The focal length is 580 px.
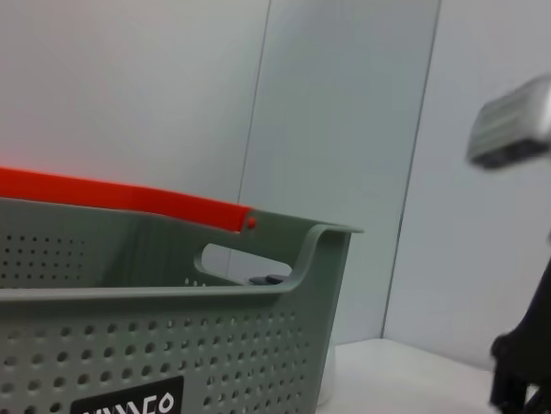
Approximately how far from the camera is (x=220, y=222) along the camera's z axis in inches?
19.49

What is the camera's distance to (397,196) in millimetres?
927

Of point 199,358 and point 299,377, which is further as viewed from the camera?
point 299,377

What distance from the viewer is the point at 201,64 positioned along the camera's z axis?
0.590 metres

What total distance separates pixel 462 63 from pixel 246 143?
43.4cm

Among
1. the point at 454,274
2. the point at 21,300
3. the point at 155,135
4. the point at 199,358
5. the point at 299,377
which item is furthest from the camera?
the point at 454,274

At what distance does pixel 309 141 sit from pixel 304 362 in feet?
1.386

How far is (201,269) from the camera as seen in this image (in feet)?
1.663

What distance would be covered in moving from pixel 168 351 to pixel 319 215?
20.67 inches

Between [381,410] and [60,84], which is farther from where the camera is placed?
[381,410]

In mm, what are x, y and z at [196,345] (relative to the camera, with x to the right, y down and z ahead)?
(-38, 67, 282)

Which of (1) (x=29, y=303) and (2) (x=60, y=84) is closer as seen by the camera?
(1) (x=29, y=303)

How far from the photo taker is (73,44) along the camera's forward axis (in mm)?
487

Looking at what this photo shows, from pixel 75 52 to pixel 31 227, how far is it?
15.1 cm

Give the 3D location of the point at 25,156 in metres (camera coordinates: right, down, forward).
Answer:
(-0.204, -0.041, 0.473)

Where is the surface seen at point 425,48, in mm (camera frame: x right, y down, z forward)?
(232, -246, 913)

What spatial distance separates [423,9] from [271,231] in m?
0.582

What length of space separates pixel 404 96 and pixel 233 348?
2.209 feet

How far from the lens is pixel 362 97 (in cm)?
80.9

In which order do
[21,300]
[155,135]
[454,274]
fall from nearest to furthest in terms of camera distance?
1. [21,300]
2. [155,135]
3. [454,274]

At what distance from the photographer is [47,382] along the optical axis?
0.228 m

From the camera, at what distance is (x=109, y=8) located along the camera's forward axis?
1.661 ft

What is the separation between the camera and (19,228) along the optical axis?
0.462m
